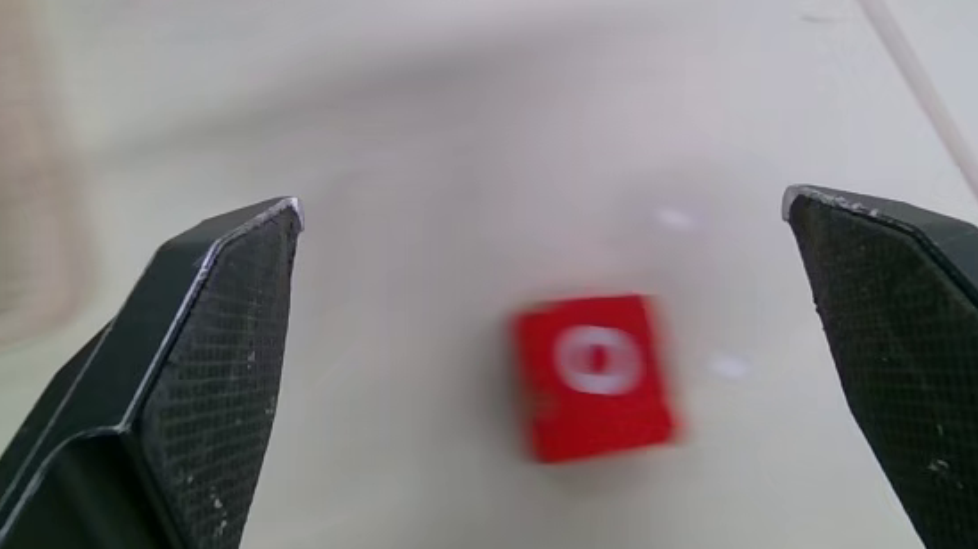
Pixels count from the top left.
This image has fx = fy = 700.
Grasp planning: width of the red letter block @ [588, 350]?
around 25 millimeters

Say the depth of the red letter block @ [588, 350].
around 131 millimeters

